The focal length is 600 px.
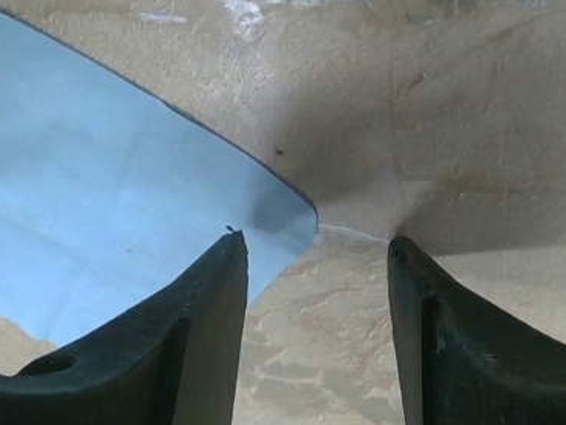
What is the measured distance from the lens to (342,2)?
0.111m

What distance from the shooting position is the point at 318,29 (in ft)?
0.383

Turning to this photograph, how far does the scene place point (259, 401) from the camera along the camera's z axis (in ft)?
0.734

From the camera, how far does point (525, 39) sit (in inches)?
4.15

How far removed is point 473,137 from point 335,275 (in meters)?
0.059

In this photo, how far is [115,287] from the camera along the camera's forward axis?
19.8cm

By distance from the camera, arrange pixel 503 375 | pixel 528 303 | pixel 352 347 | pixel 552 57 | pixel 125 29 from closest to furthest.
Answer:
pixel 503 375
pixel 552 57
pixel 125 29
pixel 528 303
pixel 352 347

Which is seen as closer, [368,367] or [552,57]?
[552,57]

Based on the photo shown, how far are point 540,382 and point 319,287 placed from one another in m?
0.110

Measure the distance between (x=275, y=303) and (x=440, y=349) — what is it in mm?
94

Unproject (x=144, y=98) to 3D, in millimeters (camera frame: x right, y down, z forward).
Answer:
(-32, -26, 142)

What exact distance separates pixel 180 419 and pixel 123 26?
83 mm

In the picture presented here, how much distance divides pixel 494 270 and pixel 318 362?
72 mm

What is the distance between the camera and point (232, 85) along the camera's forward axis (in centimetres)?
13.1

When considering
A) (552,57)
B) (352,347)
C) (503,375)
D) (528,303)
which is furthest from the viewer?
(352,347)

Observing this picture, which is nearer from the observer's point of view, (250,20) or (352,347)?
(250,20)

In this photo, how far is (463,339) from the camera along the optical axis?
81 millimetres

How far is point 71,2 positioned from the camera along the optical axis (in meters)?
0.129

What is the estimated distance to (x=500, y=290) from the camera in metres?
0.150

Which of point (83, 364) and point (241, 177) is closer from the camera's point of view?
point (83, 364)

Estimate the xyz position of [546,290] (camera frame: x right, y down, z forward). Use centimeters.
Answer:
(6.6, 1.9, 14.6)

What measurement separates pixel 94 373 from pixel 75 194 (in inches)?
4.25

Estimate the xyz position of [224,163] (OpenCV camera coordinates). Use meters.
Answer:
(-0.014, -0.012, 0.148)
